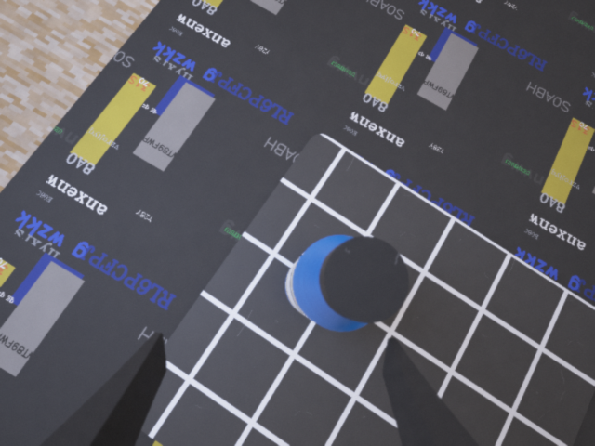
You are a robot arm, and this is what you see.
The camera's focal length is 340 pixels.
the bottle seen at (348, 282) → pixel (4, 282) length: 10 inches
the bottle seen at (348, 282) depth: 5 inches
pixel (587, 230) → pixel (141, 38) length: 16 inches
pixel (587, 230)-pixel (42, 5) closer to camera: pixel (587, 230)
